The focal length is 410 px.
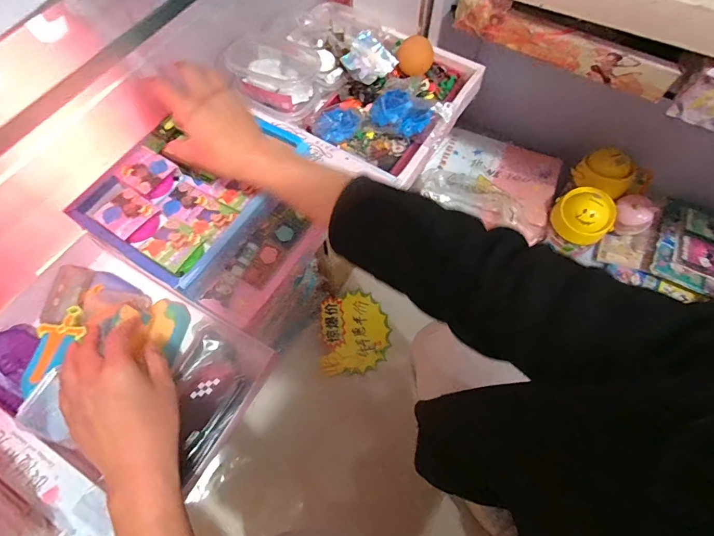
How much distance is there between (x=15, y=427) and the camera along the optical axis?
0.379m

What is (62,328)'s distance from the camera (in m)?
0.421

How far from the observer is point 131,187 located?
17.91 inches

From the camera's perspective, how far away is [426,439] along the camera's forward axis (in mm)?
549

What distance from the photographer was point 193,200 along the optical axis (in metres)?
0.476

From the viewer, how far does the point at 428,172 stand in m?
0.802

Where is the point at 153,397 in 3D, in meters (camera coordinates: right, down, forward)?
(-0.163, 0.103, 0.323)

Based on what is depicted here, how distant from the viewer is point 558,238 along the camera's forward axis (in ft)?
2.653

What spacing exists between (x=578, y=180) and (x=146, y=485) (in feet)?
2.854

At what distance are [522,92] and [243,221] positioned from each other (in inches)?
30.94

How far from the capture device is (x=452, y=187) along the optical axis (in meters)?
0.797

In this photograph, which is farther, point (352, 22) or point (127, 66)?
point (352, 22)

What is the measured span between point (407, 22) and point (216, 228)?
0.442 m

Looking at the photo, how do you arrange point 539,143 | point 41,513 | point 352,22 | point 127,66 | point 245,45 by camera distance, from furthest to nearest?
point 539,143 → point 352,22 → point 245,45 → point 127,66 → point 41,513

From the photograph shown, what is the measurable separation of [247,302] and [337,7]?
0.517m

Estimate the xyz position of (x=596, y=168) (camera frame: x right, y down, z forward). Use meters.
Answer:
(0.475, -0.197, 0.807)

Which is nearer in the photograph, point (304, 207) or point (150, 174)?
point (304, 207)

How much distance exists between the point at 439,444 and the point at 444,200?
47.0 cm

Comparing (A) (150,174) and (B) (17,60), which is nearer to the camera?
(B) (17,60)

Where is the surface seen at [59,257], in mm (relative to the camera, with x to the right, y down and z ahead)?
(-347, -12, 472)

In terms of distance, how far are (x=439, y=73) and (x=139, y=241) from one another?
48.3 centimetres

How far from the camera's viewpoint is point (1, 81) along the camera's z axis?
0.344 m

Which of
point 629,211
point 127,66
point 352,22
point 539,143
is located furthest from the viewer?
point 539,143
